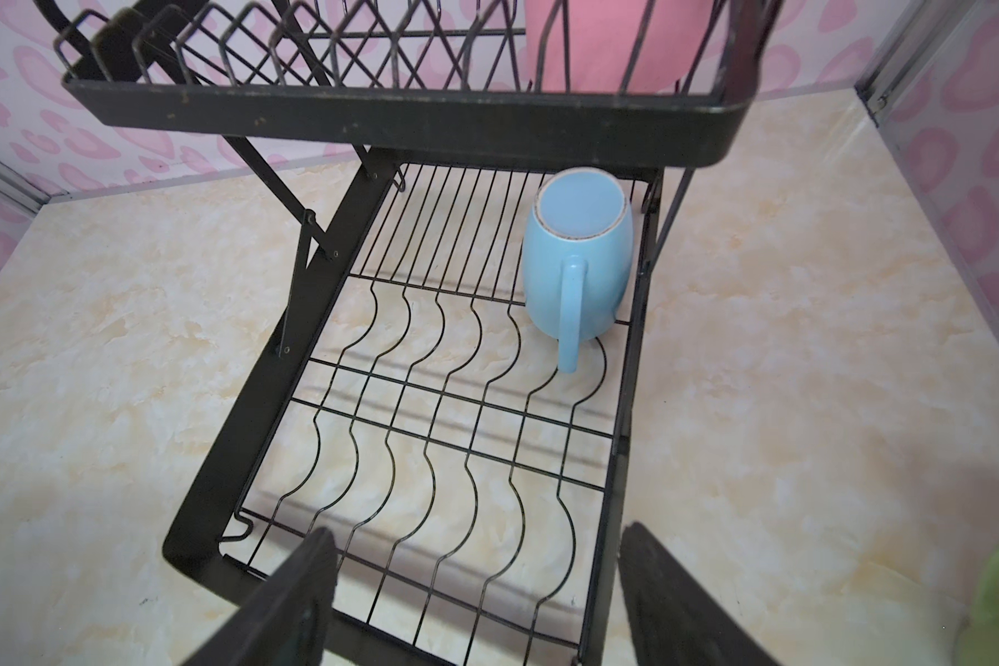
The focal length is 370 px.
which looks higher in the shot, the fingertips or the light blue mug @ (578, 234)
the light blue mug @ (578, 234)
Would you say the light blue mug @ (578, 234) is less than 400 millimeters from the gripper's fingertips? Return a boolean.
true
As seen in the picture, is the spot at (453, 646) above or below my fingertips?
below
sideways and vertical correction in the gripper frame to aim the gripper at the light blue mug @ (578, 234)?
right by 62 millimeters and up by 38 millimeters
